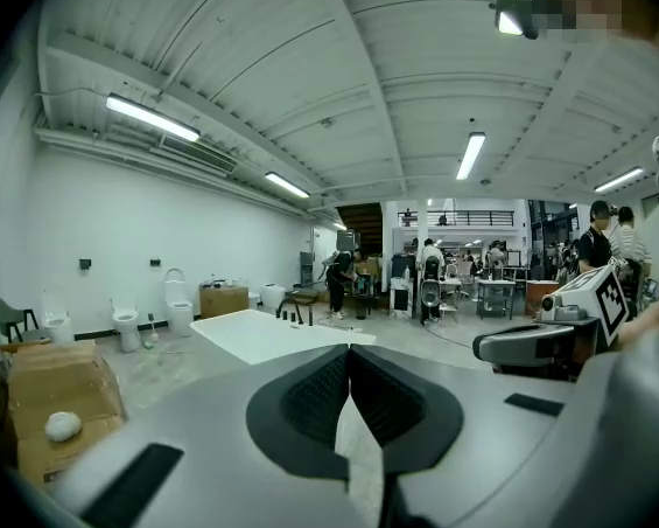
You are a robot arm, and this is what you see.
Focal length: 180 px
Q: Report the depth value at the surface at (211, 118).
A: 1.45 metres
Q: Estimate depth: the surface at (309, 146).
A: 2.42 metres
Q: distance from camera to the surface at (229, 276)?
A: 3.57 metres
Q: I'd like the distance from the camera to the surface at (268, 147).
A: 2.25 metres
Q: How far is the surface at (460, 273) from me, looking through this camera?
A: 3.45 metres
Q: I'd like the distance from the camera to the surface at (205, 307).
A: 2.86 metres
